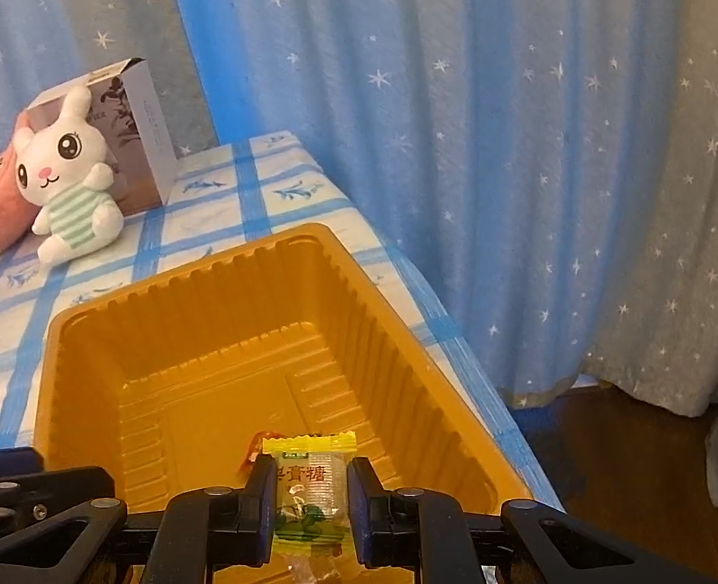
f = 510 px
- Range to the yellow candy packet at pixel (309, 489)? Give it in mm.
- 128 mm
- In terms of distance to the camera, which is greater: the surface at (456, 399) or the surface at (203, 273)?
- the surface at (203, 273)
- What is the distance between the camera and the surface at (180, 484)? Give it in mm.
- 280 mm
